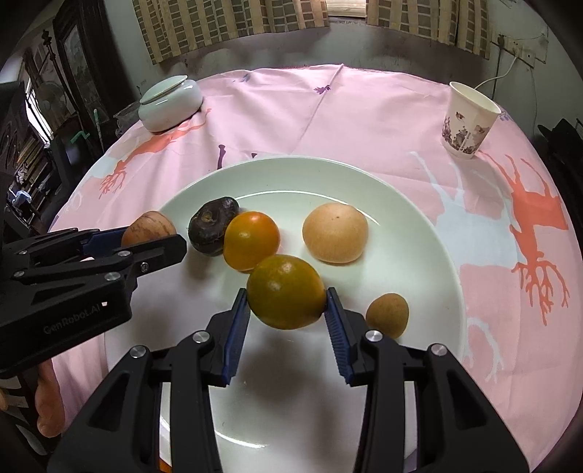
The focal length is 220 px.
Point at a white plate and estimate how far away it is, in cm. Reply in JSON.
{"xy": [288, 414], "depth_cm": 10.8}
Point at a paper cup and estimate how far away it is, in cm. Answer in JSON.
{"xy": [460, 123], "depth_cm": 17.6}
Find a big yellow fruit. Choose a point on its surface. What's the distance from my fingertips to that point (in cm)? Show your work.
Where the fingertips would meet: pixel (290, 299), depth ≈ 12.9 cm
Big yellow fruit: pixel (286, 293), depth ≈ 10.0 cm
Ahead = object depth − fingertip depth = 10.0 − 12.9 = -2.9 cm
Right of the fingertips ≈ -0.2 cm
Down from the fingertips ≈ -1.1 cm
Distance = √(ahead² + right² + down²) = √((-2.9)² + (-0.2)² + (-1.1)²) = 3.1 cm
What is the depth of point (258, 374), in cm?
12.5
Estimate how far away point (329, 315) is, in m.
0.10
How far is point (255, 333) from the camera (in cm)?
14.1
